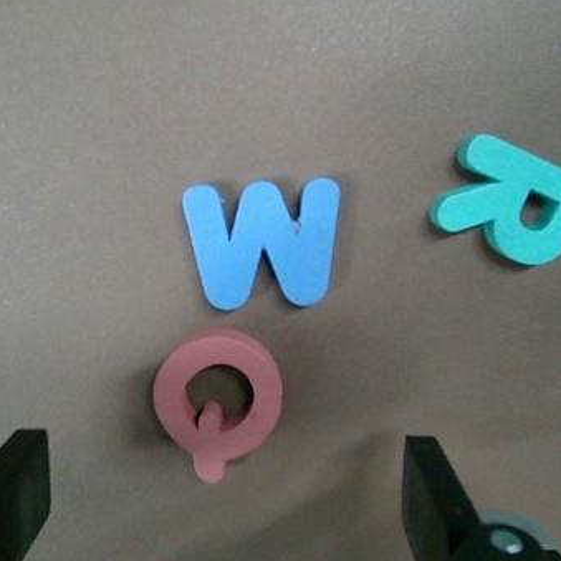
The blue letter at (300,245): how do the jaws need to move on all three axes to get there?
Right 18 mm, up 58 mm, back 3 mm.
